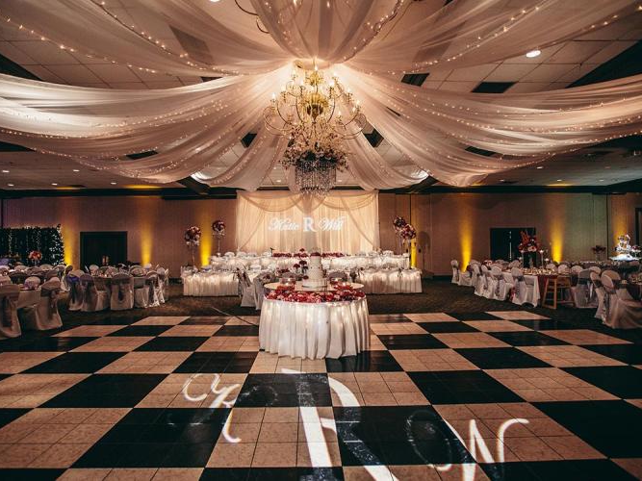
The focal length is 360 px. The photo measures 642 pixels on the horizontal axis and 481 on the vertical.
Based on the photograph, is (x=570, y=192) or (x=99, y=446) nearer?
(x=99, y=446)

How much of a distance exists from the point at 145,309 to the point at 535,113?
817 cm

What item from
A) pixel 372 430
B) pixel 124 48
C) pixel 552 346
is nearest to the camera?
pixel 124 48

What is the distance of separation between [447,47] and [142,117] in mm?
2520

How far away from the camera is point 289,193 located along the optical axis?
46.7 ft

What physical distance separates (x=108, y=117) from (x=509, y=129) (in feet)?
12.1

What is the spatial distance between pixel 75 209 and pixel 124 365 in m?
12.5

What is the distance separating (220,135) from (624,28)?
4268 mm

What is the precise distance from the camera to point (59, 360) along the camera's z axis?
4.45 metres

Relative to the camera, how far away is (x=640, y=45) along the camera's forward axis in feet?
12.7

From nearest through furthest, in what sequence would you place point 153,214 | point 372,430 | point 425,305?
1. point 372,430
2. point 425,305
3. point 153,214

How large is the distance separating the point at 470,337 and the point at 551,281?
12.4 feet

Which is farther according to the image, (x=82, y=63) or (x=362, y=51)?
(x=82, y=63)

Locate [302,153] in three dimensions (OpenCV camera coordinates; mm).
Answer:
(-216, -1026, 4190)

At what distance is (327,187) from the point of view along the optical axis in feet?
15.3

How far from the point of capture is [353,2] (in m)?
2.20

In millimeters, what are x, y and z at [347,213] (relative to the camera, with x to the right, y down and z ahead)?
(1073, -1094, 14187)

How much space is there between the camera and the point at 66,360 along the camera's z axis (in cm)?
445

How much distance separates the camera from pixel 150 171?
4.69m

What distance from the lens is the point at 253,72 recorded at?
2.70 metres

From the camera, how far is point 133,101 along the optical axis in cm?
288

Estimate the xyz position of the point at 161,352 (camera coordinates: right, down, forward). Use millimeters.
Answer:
(-2147, 1507, 4767)

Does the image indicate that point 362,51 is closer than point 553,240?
Yes
